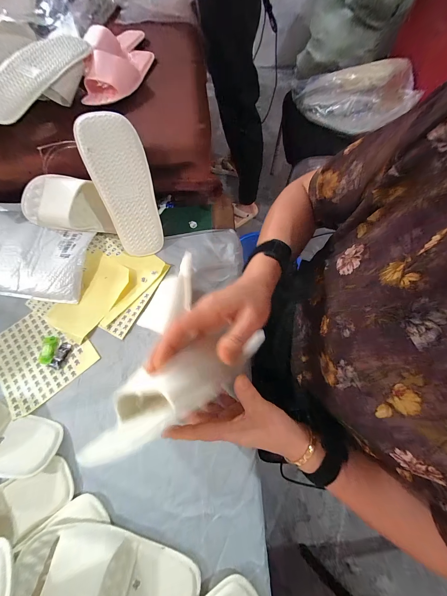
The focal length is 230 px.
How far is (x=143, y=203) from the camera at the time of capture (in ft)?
1.492

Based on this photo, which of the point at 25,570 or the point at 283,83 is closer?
the point at 25,570

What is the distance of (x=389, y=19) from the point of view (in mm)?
1356

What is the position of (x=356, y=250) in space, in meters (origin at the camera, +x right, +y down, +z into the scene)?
(0.159, -0.057, 0.279)

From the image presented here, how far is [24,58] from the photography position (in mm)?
462

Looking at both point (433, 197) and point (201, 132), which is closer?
point (433, 197)

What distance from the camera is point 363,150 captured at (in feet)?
0.930

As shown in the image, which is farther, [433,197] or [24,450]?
[24,450]

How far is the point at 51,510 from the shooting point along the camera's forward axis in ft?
1.088

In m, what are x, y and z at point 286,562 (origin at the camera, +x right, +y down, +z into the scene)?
(0.232, 0.973, 0.857)

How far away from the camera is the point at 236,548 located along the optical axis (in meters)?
0.326

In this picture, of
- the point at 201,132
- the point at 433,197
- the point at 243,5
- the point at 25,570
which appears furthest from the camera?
the point at 243,5

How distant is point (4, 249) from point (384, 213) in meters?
0.668

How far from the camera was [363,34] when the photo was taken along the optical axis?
140.0 centimetres

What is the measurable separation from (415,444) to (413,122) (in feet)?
1.001

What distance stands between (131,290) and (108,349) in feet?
0.388

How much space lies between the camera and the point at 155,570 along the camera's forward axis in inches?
12.11

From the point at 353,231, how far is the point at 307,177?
11.9 centimetres

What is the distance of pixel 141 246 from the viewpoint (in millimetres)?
479

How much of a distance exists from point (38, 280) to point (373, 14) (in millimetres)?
2194

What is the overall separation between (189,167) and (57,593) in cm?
65.5

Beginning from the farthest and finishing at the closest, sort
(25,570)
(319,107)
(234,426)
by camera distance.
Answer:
(319,107) → (25,570) → (234,426)

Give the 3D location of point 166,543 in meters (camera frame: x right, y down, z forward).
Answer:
(-0.079, 0.341, 0.324)
